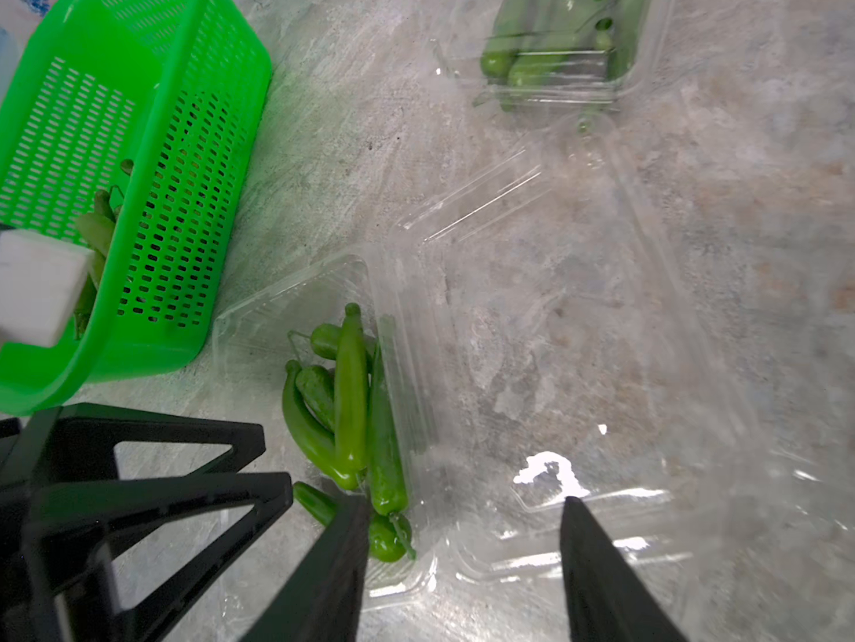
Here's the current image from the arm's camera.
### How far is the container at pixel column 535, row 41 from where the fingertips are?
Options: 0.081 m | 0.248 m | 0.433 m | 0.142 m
0.248 m

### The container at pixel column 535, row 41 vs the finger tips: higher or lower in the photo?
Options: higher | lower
higher

